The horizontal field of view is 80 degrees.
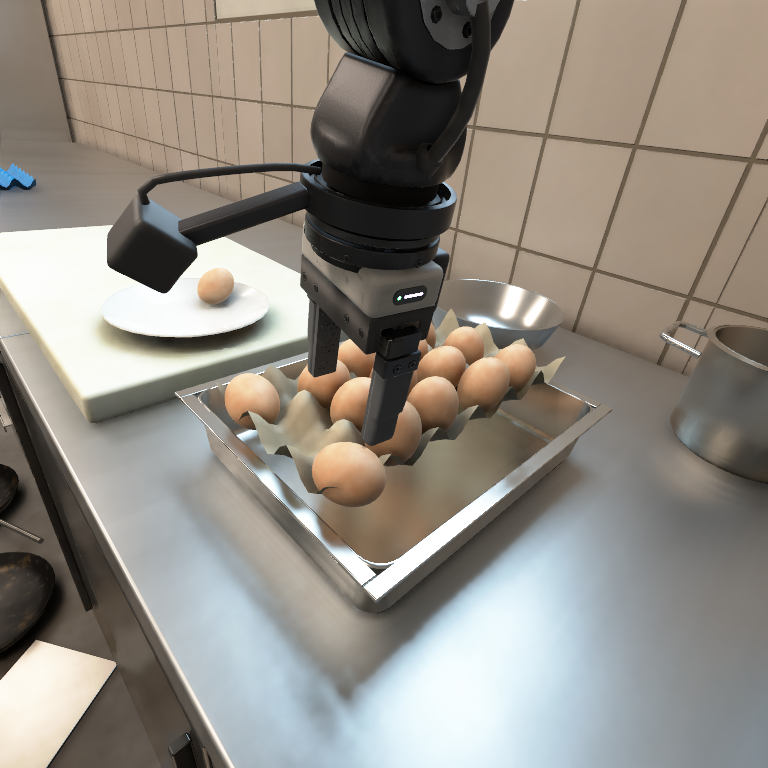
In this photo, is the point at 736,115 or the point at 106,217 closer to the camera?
the point at 736,115

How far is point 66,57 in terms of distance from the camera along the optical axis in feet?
7.316

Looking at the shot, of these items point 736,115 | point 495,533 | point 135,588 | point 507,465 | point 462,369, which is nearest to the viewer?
point 135,588

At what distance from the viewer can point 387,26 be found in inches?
5.61

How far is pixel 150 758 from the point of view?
3.055ft

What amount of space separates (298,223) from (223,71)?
1.666 ft

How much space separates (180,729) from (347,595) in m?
0.179

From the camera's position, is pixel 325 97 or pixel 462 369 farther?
pixel 462 369

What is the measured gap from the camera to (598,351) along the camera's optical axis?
72.5 centimetres

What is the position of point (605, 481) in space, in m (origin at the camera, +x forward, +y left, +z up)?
(0.452, -0.219, -0.096)

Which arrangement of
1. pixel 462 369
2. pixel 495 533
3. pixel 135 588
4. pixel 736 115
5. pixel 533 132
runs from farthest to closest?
pixel 533 132 → pixel 736 115 → pixel 462 369 → pixel 495 533 → pixel 135 588

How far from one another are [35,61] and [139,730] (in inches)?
115.41

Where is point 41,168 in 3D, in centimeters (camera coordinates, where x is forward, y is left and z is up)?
(165.7, 124.1, 78.1)

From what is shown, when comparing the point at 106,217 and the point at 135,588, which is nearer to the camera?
the point at 135,588

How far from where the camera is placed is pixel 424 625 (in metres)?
0.306

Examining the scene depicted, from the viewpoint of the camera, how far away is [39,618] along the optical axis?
1150mm

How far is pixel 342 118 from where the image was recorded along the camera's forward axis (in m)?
0.174

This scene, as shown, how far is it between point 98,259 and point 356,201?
0.765 metres

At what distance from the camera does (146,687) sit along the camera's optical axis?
0.486 meters

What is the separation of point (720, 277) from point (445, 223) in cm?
61.1

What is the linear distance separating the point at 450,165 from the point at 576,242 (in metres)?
0.641

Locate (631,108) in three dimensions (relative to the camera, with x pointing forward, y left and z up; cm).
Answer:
(63.9, -34.5, 38.4)

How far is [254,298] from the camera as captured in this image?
638mm
